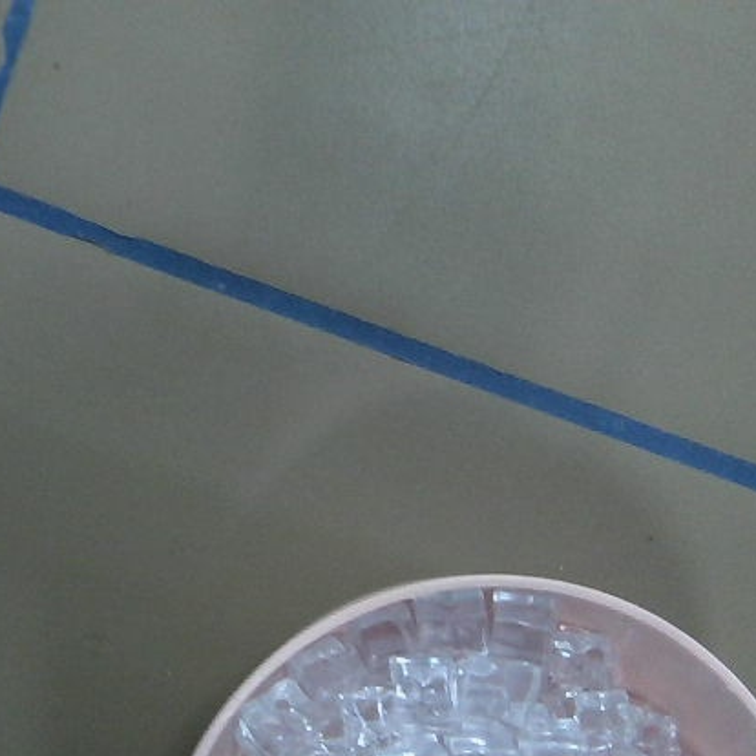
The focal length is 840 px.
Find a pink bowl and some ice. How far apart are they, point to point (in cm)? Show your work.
Pink bowl: at (735, 744), depth ≈ 27.2 cm
Ice: at (450, 616), depth ≈ 28.9 cm
Difference across the image ≈ 9.6 cm
Depth difference = 28.9 - 27.2 = 1.7 cm
Straight-line distance = √(difference across the image² + depth difference²) = √(9.6² + 1.7²) = 9.7 cm
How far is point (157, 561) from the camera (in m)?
0.35
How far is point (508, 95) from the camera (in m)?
0.34
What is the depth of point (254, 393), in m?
0.35
